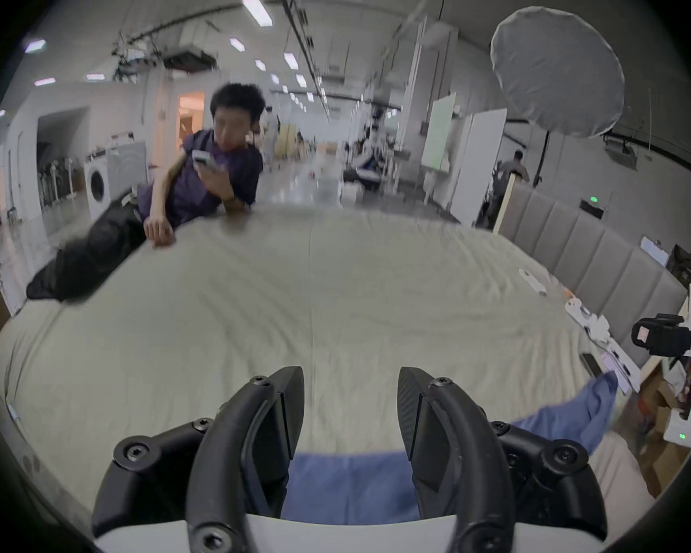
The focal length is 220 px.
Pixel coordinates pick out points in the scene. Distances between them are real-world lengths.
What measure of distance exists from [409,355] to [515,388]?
0.244m

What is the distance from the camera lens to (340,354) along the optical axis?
0.413 meters

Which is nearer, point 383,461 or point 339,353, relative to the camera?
point 383,461

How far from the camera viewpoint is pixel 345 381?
1.166 feet

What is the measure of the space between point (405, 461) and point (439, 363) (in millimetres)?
224

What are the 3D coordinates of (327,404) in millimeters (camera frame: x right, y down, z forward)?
(-28, 197, 310)

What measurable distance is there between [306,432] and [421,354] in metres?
0.277

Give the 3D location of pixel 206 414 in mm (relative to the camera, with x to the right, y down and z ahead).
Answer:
(-208, 207, 252)

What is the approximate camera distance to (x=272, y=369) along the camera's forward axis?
355mm

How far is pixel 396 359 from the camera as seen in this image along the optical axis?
0.415m

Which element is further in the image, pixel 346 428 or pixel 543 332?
pixel 543 332

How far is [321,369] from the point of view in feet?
1.228

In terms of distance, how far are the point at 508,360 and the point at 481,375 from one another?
110 millimetres

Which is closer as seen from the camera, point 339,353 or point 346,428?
point 346,428

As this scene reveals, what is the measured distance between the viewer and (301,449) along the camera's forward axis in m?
0.239

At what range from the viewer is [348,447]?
0.247 m

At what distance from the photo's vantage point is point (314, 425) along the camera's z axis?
27.4cm

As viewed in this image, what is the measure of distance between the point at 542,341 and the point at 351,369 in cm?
56.2

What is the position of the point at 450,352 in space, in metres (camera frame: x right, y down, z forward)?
(0.228, 0.168, 0.438)

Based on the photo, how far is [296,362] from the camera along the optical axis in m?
0.380

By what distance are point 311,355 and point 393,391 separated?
163 mm
